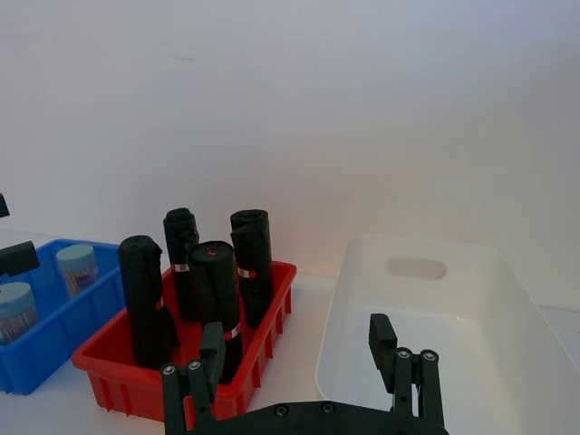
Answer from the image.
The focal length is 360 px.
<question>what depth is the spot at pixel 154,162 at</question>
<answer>634 millimetres</answer>
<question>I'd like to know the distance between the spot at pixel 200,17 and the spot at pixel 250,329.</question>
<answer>456 millimetres</answer>
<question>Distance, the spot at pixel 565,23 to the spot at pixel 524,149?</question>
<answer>146 millimetres</answer>
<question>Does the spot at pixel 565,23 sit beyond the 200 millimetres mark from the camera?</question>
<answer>yes</answer>
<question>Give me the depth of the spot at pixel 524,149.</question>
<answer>468 millimetres</answer>
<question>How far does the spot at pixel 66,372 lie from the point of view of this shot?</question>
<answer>422 millimetres</answer>
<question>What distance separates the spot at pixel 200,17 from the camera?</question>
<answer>523 millimetres</answer>
